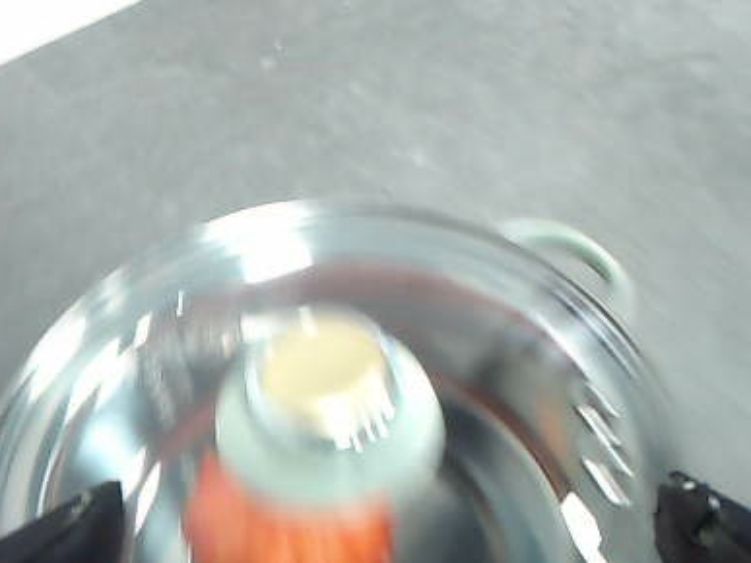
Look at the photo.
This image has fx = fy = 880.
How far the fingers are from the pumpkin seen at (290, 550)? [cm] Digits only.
18.3
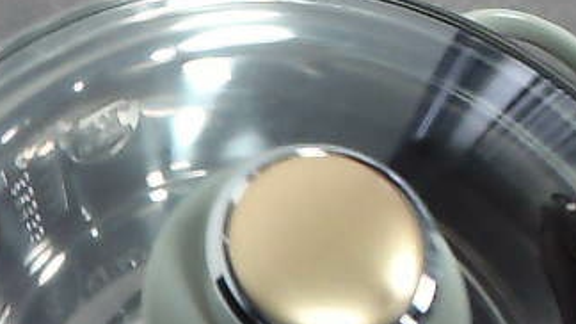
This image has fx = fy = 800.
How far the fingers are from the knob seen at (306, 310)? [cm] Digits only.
2.9
